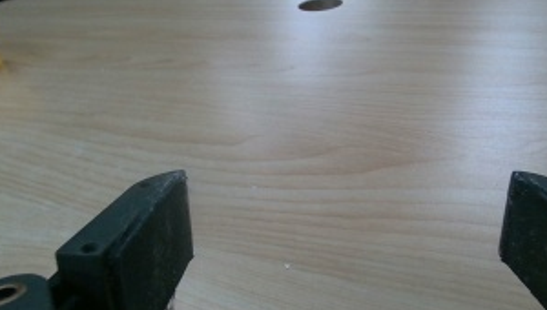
What's the camera depth reading for the spot at pixel (307,287), in inches? No need to be exact. Say it as you would aloud. six inches
distance the spot at pixel (119,104) and the spot at pixel (307,287)
Give it in inches. No need to be exact. Say it as you would aloud. nine inches
distance from camera to the spot at pixel (330,26), in inches? No need to be exact. Say it as you would aloud. fifteen inches
Order the spot at pixel (228,39) and the spot at pixel (533,51) by distance to the camera: which is closest? the spot at pixel (533,51)
If I'm looking through this camera, how far away is the spot at pixel (119,104), in inches? No need to be exact. Say it as you would aloud. twelve inches
What's the distance to the spot at pixel (500,278) from the camera position, in inches? No need to be exact. Say it as you would aloud. five inches
depth from camera for the spot at pixel (425,82)
Give it in inches. No need to be exact. Say it as you would aloud. ten inches
